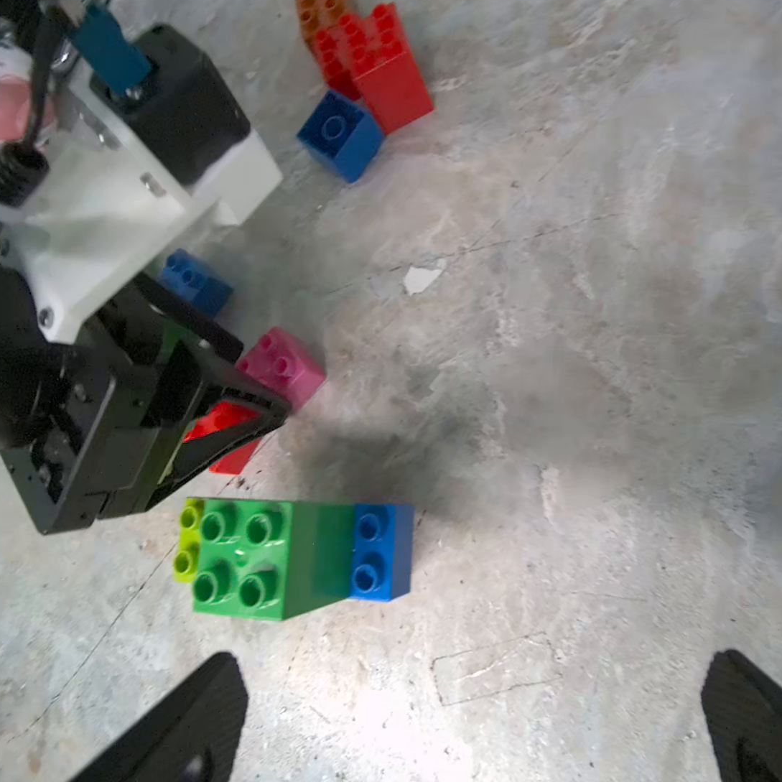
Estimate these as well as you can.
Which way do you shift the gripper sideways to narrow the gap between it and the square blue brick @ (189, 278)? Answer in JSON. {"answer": "left"}
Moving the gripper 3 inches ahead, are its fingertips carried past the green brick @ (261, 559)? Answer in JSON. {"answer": true}
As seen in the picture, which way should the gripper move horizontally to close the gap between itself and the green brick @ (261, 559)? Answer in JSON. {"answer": "left"}
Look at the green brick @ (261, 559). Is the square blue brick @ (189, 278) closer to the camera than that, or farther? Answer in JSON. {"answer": "farther"}
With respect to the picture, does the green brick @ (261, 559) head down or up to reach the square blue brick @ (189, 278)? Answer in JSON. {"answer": "up"}
